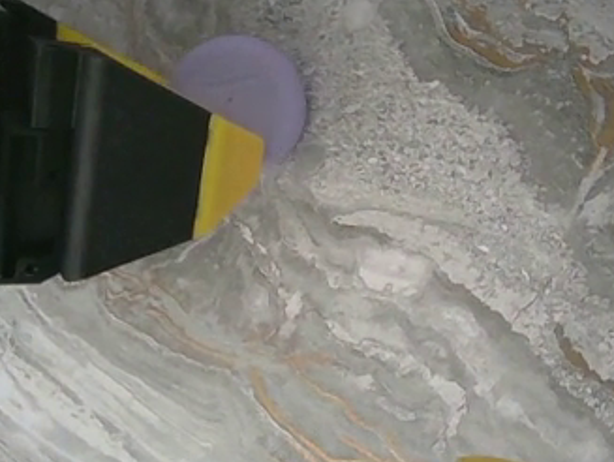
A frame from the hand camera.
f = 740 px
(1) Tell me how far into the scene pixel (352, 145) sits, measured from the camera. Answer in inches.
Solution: 10.1
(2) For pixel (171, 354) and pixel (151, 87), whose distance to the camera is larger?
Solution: pixel (171, 354)
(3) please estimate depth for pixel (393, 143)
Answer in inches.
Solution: 9.9
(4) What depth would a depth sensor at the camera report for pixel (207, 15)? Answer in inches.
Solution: 11.2
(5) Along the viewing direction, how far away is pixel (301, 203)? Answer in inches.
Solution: 10.3
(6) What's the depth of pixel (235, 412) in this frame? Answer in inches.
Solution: 10.3
